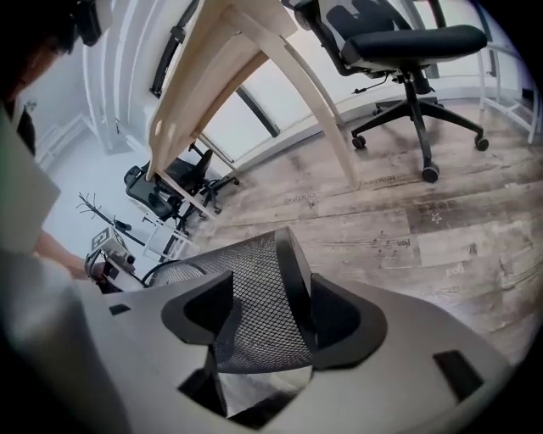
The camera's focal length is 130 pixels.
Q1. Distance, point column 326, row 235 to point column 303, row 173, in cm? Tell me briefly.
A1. roughly 43 centimeters

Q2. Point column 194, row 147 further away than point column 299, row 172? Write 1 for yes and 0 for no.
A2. 1

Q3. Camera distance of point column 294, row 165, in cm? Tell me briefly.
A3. Close to 84 centimeters.

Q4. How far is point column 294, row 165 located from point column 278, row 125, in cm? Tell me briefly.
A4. Around 76 centimeters, point to point.

